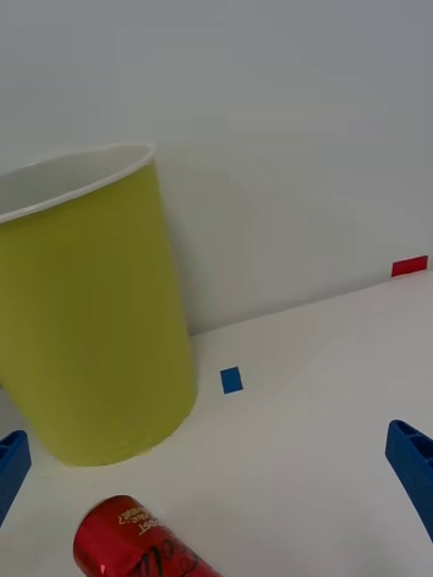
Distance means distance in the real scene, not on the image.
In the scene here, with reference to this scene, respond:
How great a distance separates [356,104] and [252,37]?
123 millimetres

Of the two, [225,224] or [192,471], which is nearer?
[192,471]

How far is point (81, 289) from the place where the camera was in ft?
1.058

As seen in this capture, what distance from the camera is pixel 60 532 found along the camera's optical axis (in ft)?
1.150

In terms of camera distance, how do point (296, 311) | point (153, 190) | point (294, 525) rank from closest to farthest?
point (294, 525), point (153, 190), point (296, 311)

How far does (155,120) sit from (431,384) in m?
0.338

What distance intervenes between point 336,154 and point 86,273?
0.302m

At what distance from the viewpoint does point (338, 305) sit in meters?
0.551

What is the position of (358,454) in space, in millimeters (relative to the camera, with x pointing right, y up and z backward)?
(107, -125, -357)

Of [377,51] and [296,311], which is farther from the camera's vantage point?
[296,311]

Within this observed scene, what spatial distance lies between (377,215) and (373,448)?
0.901ft

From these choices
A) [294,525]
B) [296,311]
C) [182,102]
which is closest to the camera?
[294,525]

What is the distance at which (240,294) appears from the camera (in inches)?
21.58

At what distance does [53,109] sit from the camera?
42.7 cm

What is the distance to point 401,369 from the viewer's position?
0.431 meters

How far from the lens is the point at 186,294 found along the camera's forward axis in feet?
1.769

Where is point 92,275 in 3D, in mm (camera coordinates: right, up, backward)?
(-84, 9, -322)

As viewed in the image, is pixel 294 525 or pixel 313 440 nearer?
pixel 294 525

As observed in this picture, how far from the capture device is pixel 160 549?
26.3 centimetres

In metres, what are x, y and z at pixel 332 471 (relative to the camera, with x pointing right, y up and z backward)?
(0.085, -0.134, -0.349)

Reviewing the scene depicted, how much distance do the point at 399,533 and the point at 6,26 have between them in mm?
482

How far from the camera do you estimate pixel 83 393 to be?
1.193ft

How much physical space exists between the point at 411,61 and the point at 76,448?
473 mm
